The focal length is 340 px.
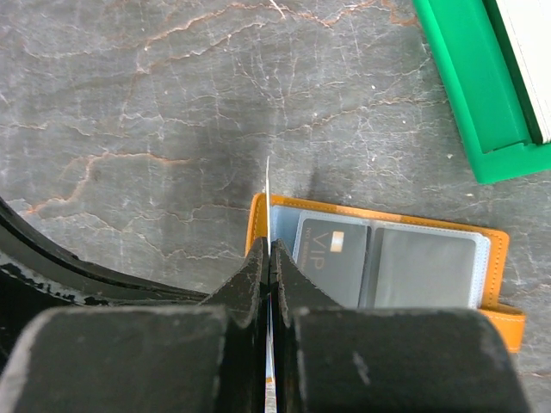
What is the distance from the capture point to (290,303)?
81 mm

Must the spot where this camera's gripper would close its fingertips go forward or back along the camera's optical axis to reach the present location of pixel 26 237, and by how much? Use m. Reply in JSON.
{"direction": "back", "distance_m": 0.037}

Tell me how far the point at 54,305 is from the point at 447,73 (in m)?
0.200

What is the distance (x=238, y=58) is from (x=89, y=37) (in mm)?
121

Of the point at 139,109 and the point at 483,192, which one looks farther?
the point at 139,109

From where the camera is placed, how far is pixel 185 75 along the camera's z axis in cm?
23.7

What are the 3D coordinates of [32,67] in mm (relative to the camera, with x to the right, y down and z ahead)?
(-191, -111, 263)

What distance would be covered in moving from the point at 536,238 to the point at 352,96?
13.7cm

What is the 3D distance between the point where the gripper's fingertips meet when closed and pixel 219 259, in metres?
0.090

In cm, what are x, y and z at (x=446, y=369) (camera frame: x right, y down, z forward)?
(1.6, 1.5, 3.1)

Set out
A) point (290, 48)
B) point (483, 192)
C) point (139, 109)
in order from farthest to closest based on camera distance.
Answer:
point (139, 109) → point (290, 48) → point (483, 192)

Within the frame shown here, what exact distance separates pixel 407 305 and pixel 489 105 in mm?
120

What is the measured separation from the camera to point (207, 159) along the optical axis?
23.3 centimetres

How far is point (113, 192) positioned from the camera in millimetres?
247

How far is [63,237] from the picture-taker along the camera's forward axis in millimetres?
256

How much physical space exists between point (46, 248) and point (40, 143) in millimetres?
186

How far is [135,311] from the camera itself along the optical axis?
3.4 centimetres

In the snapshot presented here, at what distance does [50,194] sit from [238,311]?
0.248 meters

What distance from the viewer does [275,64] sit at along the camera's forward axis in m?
0.224

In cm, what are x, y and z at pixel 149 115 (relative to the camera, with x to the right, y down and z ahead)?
(-9.0, -6.6, 24.2)

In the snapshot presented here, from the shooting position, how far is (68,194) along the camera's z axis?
0.255 meters

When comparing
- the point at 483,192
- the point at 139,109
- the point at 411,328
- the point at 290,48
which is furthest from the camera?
the point at 139,109

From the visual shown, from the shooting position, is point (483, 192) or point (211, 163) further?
point (211, 163)

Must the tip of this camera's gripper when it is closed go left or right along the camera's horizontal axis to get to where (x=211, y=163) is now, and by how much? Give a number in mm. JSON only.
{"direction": "left", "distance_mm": 41}

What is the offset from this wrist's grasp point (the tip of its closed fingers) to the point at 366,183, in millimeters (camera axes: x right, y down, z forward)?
(60, -33, 63)

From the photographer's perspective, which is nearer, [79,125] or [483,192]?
[483,192]

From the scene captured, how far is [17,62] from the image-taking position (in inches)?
10.47
